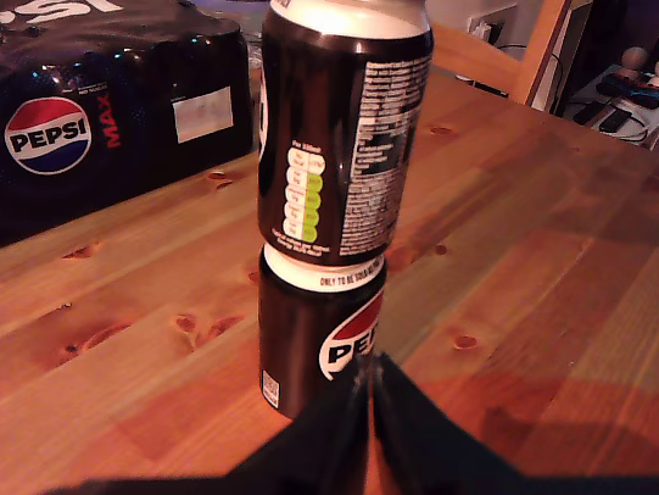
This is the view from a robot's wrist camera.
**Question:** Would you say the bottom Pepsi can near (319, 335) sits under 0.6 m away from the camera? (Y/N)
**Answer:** Y

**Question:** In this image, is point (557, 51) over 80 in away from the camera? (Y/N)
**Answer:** N

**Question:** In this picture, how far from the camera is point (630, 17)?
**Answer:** Somewhere near 2625 mm.

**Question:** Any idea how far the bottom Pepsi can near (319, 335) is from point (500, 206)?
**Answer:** Estimated: 312 mm.

